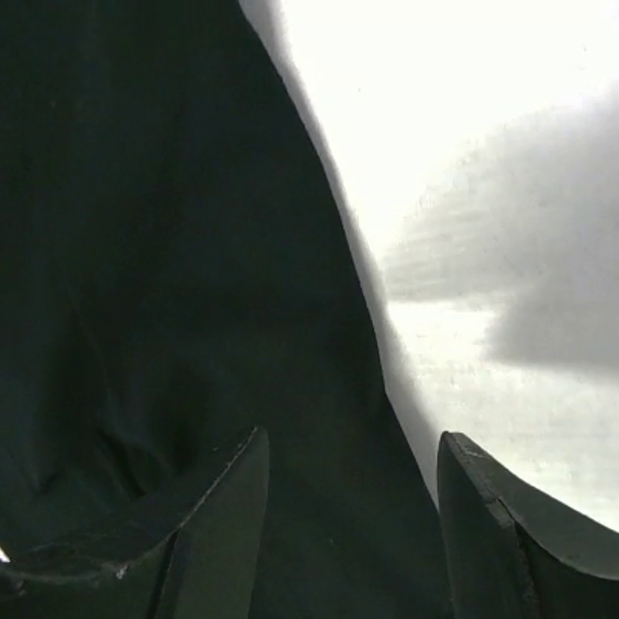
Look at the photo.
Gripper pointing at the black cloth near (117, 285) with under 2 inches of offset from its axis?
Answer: No
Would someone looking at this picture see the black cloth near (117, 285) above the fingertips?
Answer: Yes.
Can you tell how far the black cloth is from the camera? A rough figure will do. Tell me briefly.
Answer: About 8 inches.
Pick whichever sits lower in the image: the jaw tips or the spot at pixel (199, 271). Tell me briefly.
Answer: In the image, the jaw tips appear lower than the spot at pixel (199, 271).
